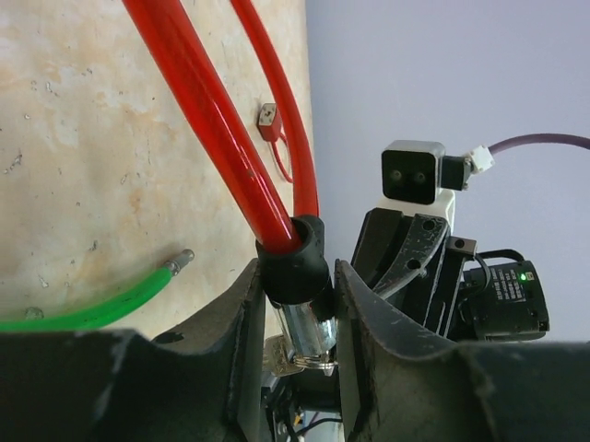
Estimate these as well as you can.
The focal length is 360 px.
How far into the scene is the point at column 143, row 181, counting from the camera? The depth is 22.1 centimetres.
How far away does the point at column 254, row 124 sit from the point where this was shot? 40.4 centimetres, roughly.
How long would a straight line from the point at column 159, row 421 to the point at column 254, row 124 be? Somewhere around 38.8 centimetres.
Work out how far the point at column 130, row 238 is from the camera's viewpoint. That's 20.9 centimetres.
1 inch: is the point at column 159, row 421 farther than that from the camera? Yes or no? yes
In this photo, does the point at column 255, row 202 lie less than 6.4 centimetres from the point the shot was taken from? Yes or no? no
